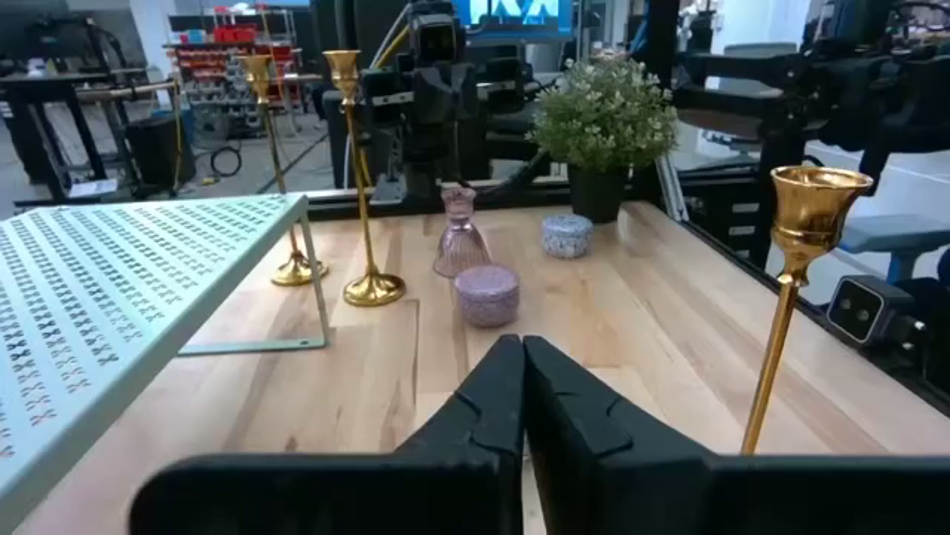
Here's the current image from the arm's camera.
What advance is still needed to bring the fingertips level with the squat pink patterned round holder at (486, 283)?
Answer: about 31.6 centimetres
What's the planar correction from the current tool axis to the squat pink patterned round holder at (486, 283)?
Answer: left by 0.5 centimetres / down by 10.5 centimetres
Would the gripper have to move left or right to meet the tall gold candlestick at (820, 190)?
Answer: right
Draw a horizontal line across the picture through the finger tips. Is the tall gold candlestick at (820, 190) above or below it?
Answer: above
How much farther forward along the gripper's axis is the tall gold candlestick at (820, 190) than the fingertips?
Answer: about 5.9 centimetres
